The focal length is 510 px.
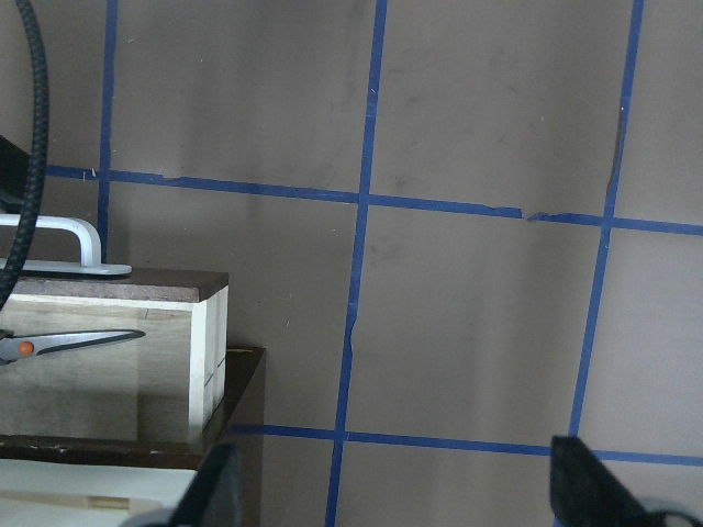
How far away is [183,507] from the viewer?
0.366 feet

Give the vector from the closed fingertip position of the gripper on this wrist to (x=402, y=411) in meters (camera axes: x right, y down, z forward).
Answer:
(0.038, 0.090, 0.355)

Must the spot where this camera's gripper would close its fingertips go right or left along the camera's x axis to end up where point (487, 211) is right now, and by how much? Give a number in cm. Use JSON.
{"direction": "right", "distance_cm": 11.7}

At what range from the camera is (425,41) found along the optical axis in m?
0.469

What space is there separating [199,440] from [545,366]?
1.140ft

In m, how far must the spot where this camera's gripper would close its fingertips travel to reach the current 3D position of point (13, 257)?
0.249

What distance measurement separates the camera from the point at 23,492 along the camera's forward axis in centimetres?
27.9

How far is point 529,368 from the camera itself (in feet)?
1.684

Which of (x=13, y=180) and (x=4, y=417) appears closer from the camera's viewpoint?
(x=13, y=180)

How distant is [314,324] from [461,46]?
296mm

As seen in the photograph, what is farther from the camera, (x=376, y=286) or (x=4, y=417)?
(x=376, y=286)

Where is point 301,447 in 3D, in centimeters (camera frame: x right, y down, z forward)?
(-5.2, 18.5, 51.7)

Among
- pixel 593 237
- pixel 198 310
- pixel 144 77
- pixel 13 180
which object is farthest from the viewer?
pixel 593 237

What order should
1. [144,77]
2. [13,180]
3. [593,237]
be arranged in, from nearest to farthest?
[13,180] < [144,77] < [593,237]

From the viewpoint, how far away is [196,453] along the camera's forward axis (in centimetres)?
30.3

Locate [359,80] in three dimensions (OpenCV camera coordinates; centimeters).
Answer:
(0.6, -17.1, 47.2)

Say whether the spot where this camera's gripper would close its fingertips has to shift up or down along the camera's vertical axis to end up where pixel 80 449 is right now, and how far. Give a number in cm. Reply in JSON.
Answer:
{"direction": "down", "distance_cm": 4.9}

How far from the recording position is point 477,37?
0.470 metres

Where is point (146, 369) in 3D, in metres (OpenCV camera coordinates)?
(-0.150, 0.076, 0.371)

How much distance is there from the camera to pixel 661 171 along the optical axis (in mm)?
490

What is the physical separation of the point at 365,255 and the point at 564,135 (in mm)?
220

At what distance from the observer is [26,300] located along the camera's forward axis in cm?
36.4

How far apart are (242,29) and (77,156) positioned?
0.635 feet

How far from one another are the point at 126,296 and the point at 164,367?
2.26 inches

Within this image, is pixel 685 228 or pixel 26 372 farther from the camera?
pixel 685 228

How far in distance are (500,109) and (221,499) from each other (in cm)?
44.3

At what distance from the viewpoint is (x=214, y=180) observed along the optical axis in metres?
0.481
